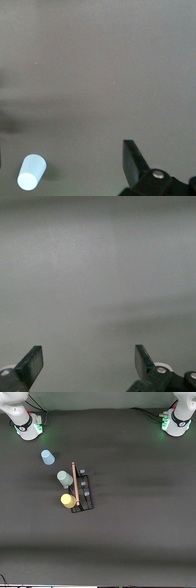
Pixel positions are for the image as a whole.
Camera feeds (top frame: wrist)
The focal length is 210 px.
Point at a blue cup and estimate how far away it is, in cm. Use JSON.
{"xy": [32, 172], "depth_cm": 59.2}
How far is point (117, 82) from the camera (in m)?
0.594
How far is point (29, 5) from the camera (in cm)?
57.0
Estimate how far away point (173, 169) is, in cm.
63.5
